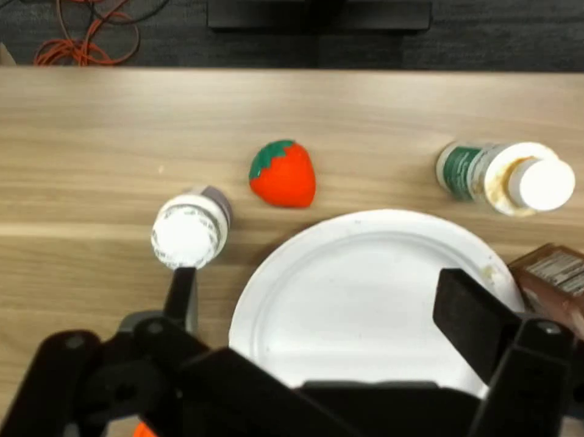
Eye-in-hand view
required jaw opening for the white pill bottle near (512, 177) = 40 mm.
est. distance the white plate near (333, 323) to the white pill bottle near (512, 177) = 168 mm.
farther one between the white pill bottle near (512, 177) and the white plate = The white plate.
